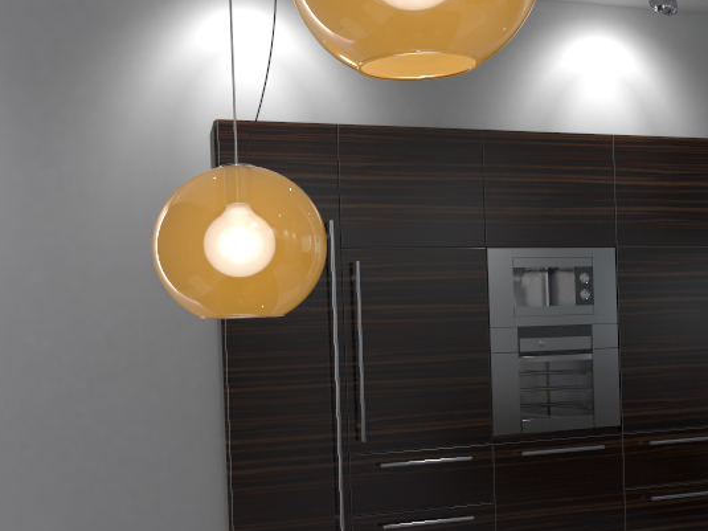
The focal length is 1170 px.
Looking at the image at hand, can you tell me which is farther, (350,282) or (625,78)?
(625,78)

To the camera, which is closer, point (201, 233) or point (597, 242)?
point (201, 233)

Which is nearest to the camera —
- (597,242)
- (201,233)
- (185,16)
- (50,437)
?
(201,233)

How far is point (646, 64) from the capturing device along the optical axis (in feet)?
21.5

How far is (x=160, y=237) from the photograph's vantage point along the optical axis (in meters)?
2.31

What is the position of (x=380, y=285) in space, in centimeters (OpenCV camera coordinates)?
(13, 10, 576)

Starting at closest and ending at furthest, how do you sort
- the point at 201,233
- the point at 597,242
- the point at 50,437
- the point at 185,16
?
the point at 201,233
the point at 50,437
the point at 185,16
the point at 597,242

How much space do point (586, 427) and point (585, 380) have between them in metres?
0.25

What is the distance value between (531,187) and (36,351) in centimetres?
264

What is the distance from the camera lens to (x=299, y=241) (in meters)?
2.29

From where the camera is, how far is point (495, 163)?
6064 millimetres

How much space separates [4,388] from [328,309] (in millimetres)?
1551

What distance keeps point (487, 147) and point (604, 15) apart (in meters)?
1.08

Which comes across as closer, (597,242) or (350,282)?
(350,282)

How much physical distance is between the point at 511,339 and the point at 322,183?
1287mm

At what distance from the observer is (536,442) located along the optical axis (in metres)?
6.06

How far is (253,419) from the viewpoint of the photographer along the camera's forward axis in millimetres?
5449

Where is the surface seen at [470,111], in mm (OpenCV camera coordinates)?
(595, -780, 6098)

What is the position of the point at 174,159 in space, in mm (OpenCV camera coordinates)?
(-830, -485, 5447)

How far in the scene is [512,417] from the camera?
601 cm

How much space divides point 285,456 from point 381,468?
0.51m

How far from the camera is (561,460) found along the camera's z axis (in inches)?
241

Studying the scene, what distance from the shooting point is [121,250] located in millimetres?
5314
